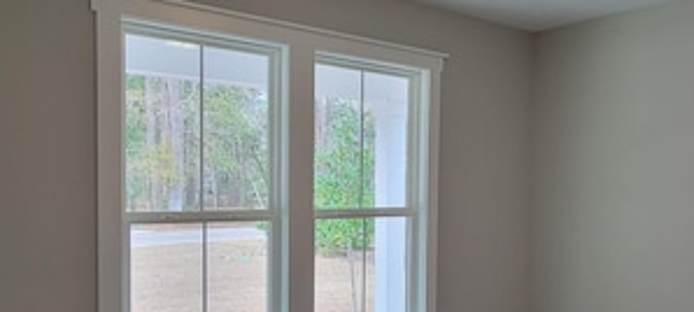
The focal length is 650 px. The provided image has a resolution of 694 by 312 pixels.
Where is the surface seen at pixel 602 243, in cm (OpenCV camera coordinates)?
(148, 50, 352)

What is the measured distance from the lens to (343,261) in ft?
11.4

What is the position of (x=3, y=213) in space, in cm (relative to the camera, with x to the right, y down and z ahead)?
(-118, 22, 259)

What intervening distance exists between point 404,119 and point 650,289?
65.4 inches

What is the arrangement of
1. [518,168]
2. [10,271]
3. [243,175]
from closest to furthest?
[10,271] → [243,175] → [518,168]

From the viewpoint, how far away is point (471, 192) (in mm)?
3793

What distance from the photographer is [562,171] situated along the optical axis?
3806mm

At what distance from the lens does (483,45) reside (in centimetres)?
385

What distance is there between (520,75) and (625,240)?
4.10 feet

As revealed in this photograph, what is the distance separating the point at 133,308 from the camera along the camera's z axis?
114 inches

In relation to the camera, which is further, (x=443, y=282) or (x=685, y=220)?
(x=443, y=282)

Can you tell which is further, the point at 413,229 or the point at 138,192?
the point at 413,229

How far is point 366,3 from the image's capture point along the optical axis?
3.43 m

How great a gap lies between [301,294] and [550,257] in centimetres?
163

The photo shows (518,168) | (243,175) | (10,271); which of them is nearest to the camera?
(10,271)

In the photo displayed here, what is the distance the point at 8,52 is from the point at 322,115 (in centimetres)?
132

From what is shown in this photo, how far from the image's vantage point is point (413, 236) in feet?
12.0

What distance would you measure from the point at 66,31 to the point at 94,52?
11 centimetres

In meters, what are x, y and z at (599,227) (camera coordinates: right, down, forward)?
(1.47, 0.41, 3.54)

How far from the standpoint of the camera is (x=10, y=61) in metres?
2.62

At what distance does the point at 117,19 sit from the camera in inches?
110

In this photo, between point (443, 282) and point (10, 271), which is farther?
point (443, 282)

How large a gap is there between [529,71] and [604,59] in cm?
57
